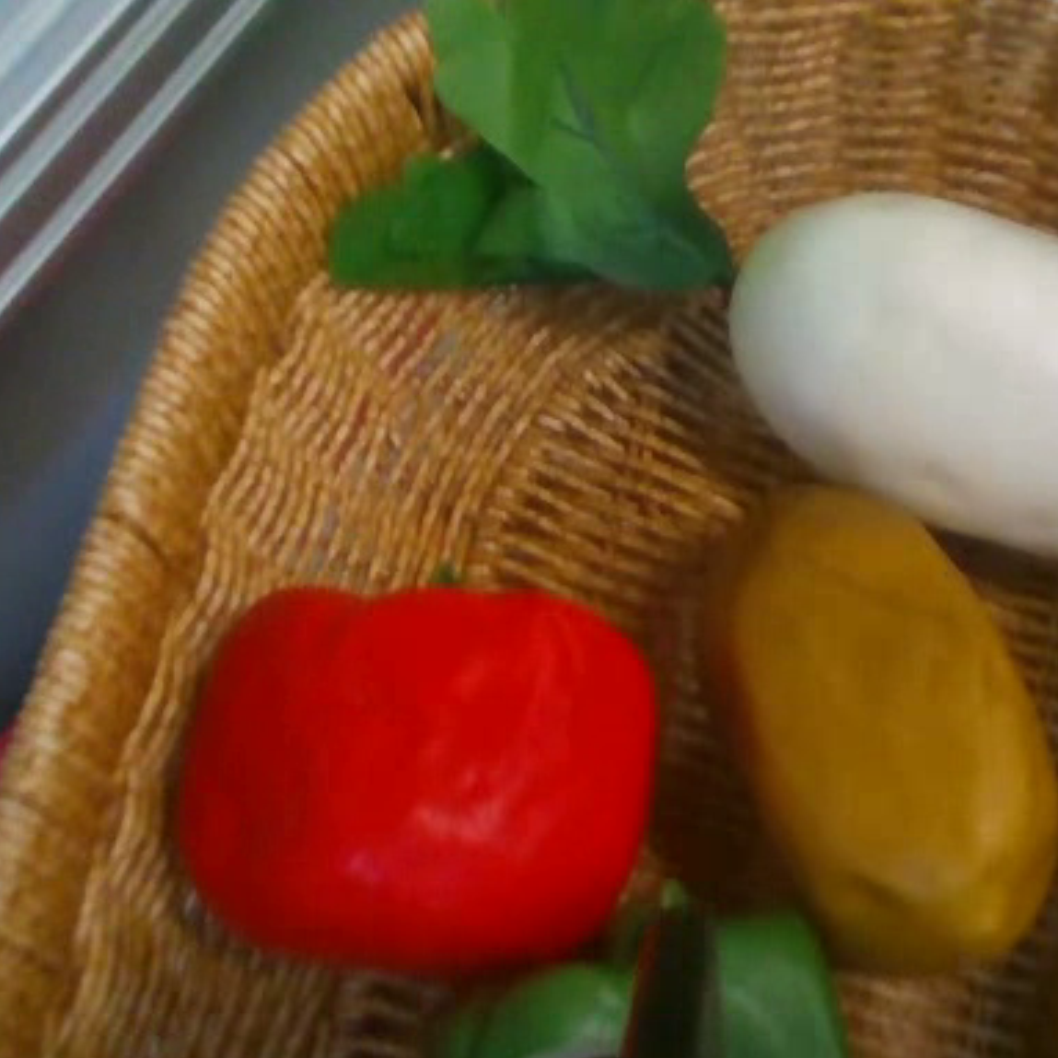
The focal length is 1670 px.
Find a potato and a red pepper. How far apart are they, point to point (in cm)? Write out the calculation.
Potato: pixel (888, 722), depth ≈ 27.6 cm
Red pepper: pixel (418, 774), depth ≈ 25.9 cm
Gap across the image ≈ 7.4 cm
Depth gap = 27.6 - 25.9 = 1.7 cm
Distance = √(gap across the image² + depth gap²) = √(7.4² + 1.7²) = 7.6 cm
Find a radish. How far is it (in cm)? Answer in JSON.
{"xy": [1026, 379], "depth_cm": 30.3}
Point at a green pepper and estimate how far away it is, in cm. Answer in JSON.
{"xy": [772, 1028], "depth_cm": 26.7}
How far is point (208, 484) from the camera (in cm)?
28.9
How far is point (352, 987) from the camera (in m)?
0.31
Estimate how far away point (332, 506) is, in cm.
32.4
